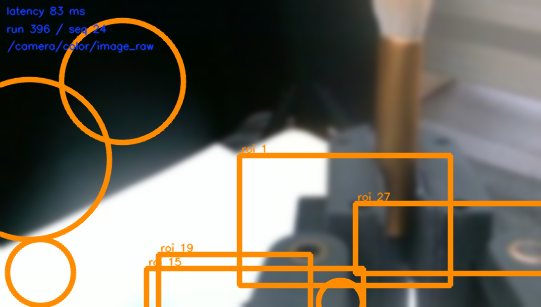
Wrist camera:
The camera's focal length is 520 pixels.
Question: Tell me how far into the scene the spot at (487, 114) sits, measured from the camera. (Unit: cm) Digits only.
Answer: 182

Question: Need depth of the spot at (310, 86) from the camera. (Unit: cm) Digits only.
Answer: 148

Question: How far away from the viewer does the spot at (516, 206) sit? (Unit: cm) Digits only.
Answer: 139

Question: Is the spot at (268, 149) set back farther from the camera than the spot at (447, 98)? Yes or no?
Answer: No.

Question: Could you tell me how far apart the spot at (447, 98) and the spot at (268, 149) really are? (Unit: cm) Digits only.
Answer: 158

